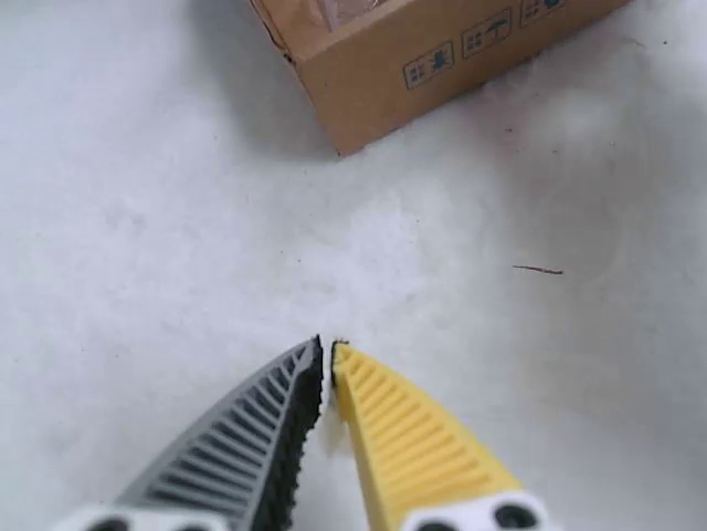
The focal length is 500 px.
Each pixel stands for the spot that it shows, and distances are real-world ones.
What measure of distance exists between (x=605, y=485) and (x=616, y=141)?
106mm

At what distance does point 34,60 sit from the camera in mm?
268

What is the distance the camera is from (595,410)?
0.456ft

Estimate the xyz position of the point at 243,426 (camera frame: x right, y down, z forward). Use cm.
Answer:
(-2.2, 3.2, 10.1)

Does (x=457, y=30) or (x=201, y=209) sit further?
(x=201, y=209)

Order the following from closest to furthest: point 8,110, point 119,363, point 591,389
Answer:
point 591,389 → point 119,363 → point 8,110

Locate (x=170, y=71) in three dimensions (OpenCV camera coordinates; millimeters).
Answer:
(-86, -92, 234)

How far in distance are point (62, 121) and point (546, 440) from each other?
0.252m

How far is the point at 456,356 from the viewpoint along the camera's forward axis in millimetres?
154

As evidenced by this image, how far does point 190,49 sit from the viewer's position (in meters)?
0.236

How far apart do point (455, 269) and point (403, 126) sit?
0.060m

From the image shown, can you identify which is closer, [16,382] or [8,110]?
[16,382]

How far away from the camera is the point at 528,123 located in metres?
0.175

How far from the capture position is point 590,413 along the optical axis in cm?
13.9

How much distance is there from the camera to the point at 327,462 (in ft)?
0.505

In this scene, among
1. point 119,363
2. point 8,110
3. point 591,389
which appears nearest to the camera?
point 591,389

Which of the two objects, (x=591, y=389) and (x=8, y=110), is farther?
(x=8, y=110)

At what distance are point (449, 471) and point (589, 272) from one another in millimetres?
92

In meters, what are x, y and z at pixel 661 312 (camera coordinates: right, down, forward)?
(0.088, 0.013, 0.143)

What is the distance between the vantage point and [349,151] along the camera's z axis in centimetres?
18.6

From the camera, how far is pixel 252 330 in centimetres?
17.7

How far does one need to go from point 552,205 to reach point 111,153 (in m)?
0.189

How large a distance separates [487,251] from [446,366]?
0.131 ft
